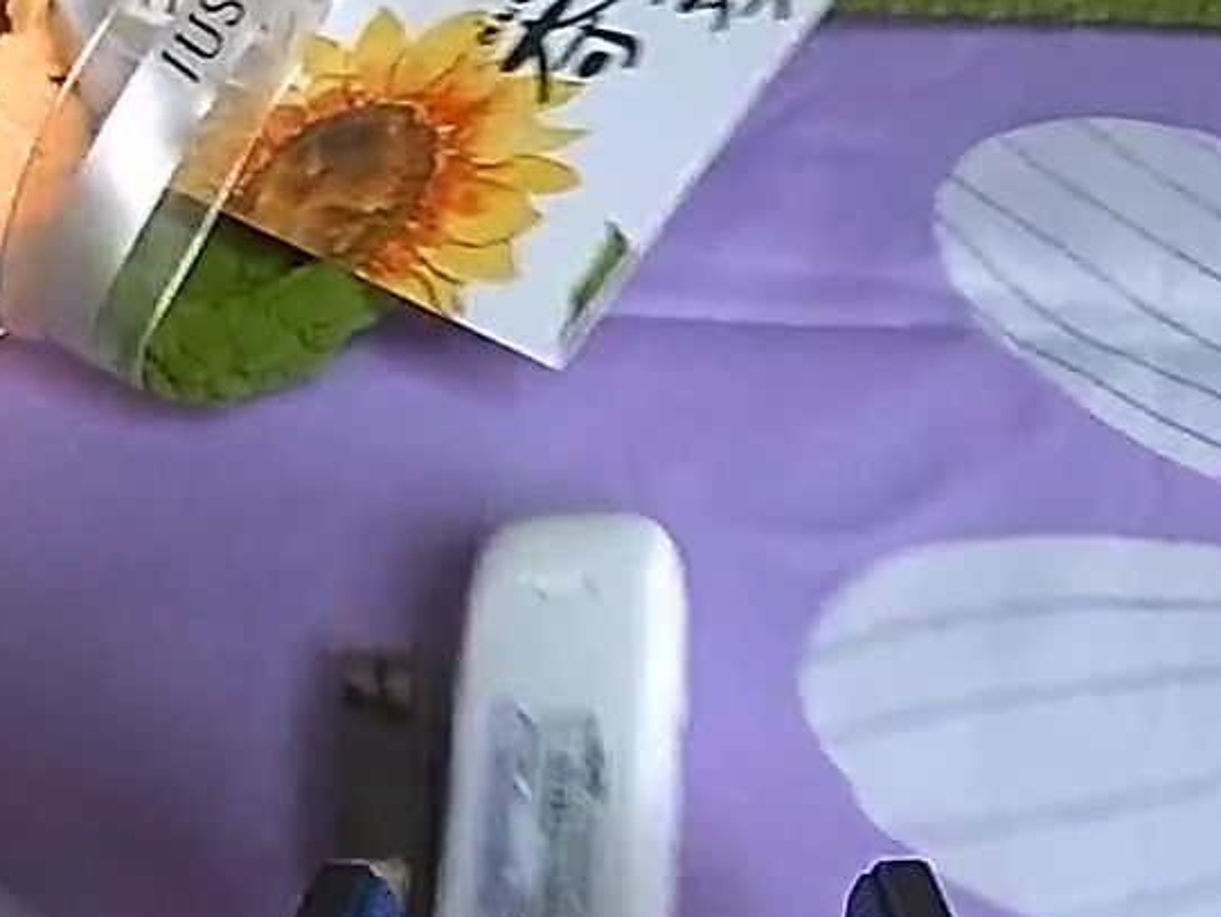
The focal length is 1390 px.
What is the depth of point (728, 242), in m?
0.20
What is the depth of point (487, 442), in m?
0.19
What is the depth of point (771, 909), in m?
0.15
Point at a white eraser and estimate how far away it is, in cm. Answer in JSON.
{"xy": [571, 695], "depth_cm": 14.9}
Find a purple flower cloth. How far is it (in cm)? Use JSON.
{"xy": [1197, 481], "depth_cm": 16.7}
